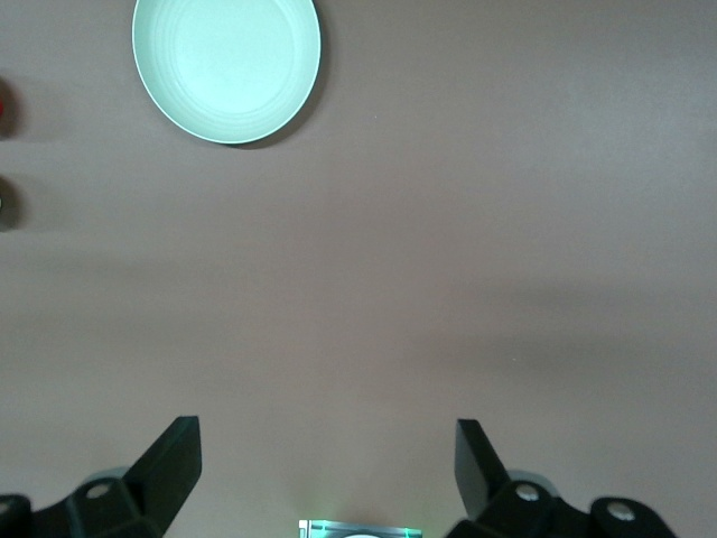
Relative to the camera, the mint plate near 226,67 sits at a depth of 53.7 cm.
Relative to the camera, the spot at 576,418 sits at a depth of 60.8 cm.
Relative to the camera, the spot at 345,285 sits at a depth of 58.8 cm.
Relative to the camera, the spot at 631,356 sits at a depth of 58.5 cm.
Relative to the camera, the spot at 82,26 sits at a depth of 53.7 cm.
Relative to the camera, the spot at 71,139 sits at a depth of 56.8 cm.
